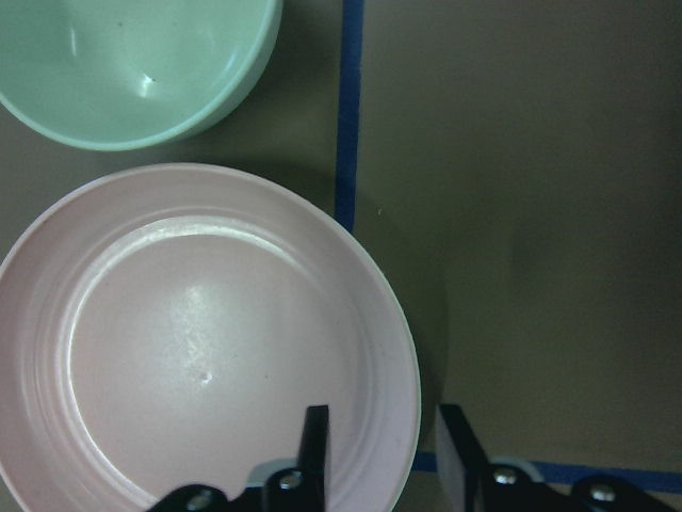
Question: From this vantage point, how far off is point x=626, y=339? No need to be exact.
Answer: 23 cm

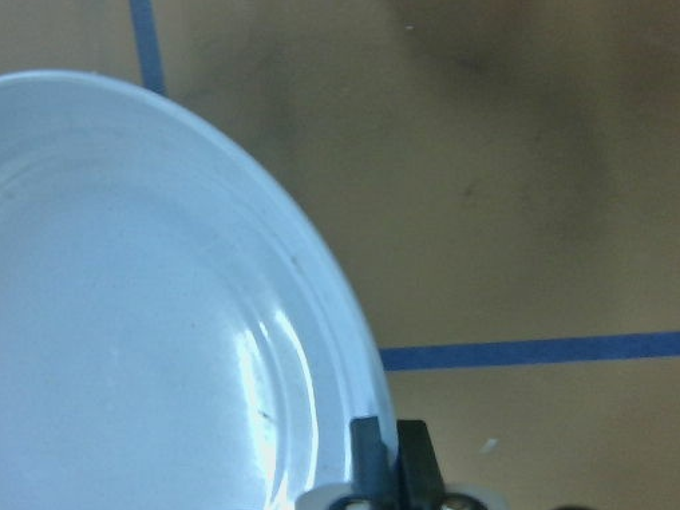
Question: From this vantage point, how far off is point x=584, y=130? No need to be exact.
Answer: 23 cm

